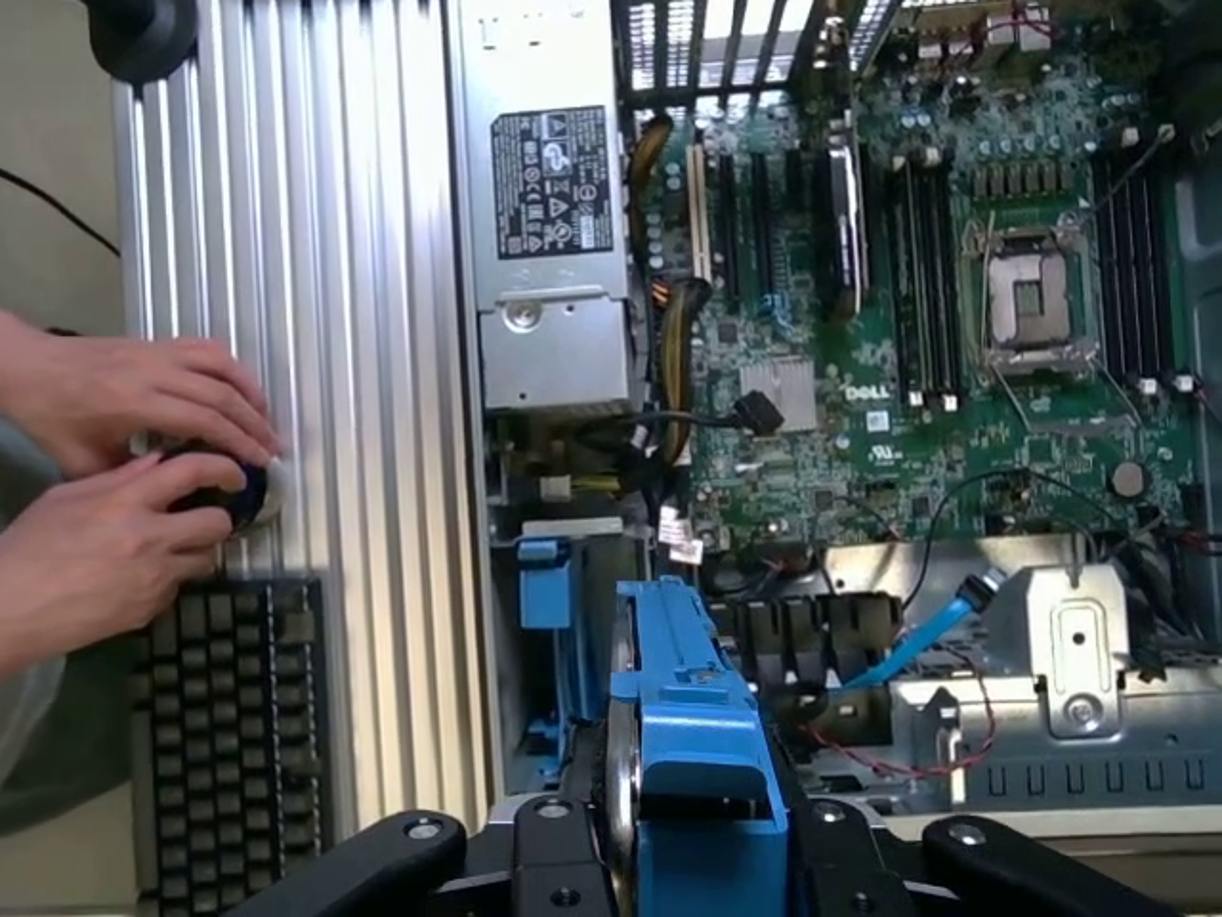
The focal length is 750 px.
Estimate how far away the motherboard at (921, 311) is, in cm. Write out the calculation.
True size ≈ 30.7 cm
Edge pixels: (891, 37), (947, 535)
Size in pixels = √((947 − 891)² + (535 − 37)²) = 501 px
Distance = focal length × true size ÷ size in pixels = 750 × 30.7 ÷ 501 = 46.0 cm
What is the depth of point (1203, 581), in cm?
44.7
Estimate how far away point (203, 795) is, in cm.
47.3
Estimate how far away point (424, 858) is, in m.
0.090
